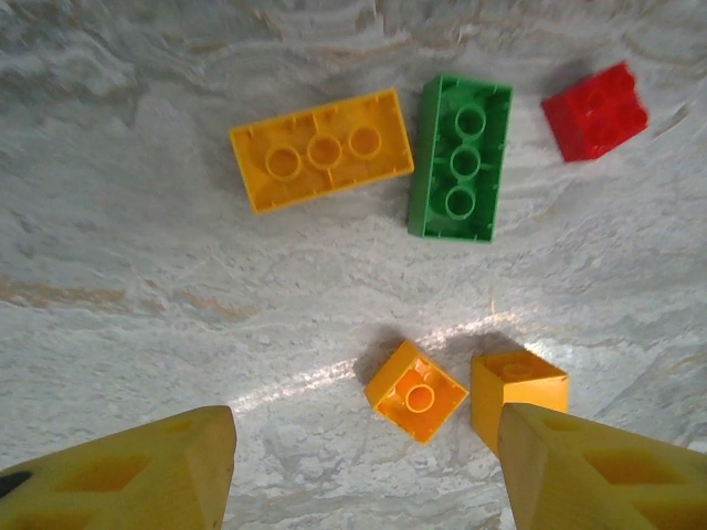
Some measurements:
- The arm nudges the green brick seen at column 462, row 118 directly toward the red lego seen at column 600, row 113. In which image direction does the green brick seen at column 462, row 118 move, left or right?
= right
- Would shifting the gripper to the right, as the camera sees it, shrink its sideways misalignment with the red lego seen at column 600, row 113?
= yes
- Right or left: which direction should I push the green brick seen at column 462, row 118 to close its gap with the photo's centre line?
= left
